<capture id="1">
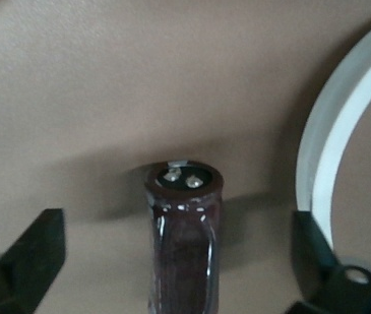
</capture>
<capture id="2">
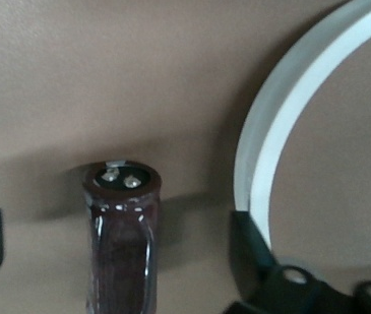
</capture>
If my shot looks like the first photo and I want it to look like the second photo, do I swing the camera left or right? right
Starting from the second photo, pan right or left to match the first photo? left
